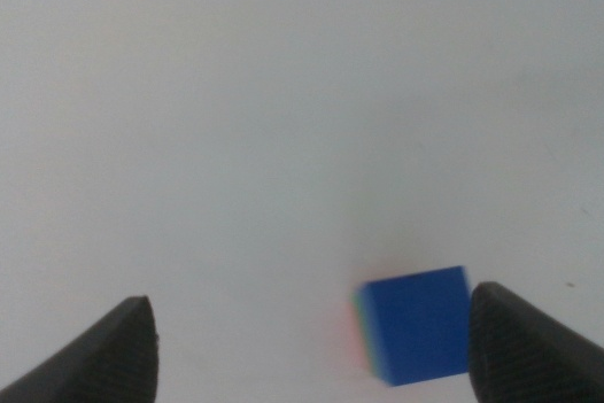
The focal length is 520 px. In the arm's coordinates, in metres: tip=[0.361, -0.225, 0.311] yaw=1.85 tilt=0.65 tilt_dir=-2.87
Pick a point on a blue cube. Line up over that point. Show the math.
Blue cube: at (411, 305)
Spot straight below the gripper: (315, 336)
Error right in the picture ≈ 0.063 m
Error up in the picture ≈ 0.015 m
Picture right, in the arm's axes = (cos(yaw), sin(yaw)) = (cos(1.85), sin(1.85)) = (-0.276, 0.961)
Picture up, in the arm's axes = (-sin(yaw), cos(yaw)) = (-0.961, -0.276)
Move = error right × picture right + error up × picture up = 0.063 × (-0.276, 0.961) + 0.015 × (-0.961, -0.276) = (-0.032, 0.056) m
Goal = tip + move = (0.361, -0.225) + (-0.032, 0.056) = (0.329, -0.169) m
Distance to move = √((-0.032)² + 0.056²) = 0.064 m
Lined up before moving (within 0.02 m)? 0.064 ≥ 0.02, so no
